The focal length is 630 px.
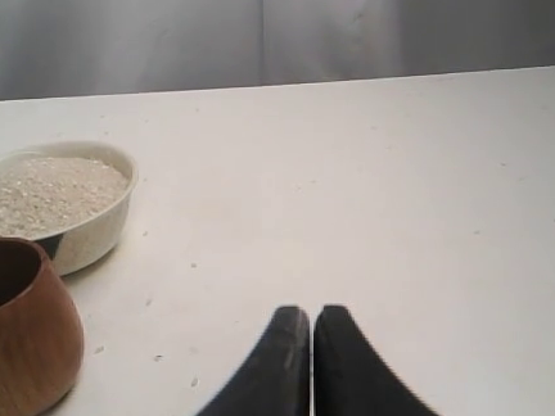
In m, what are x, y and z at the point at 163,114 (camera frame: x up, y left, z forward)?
(0.092, 0.112, 0.629)

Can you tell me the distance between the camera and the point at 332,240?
44.1 centimetres

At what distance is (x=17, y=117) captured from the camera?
64.7 centimetres

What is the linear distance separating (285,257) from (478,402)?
0.16 meters

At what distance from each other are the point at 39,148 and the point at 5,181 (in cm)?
3.7

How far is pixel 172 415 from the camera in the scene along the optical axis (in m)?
0.33

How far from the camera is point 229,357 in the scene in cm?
35.7

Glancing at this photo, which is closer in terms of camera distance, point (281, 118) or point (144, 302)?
point (144, 302)

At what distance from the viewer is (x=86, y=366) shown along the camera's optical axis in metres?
0.36

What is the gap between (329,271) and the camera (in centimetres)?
41.3

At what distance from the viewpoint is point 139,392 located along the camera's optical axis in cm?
34.3

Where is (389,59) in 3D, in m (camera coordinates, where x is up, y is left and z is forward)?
(0.202, -0.153, 0.858)

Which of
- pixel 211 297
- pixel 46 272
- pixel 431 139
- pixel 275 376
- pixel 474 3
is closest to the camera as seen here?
pixel 275 376

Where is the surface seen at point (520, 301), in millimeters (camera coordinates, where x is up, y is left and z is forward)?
(-56, -147, 377)

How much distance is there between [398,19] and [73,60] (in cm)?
44.1

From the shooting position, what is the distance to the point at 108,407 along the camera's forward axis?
1.100 ft

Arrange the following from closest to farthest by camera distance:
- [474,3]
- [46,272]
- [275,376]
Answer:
[275,376], [46,272], [474,3]

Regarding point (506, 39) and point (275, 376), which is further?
point (506, 39)

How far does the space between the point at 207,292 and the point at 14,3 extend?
613 mm

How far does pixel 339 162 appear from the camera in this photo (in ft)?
1.74

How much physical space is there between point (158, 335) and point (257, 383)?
0.977ft

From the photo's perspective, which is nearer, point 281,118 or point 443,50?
point 281,118

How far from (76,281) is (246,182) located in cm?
15.6
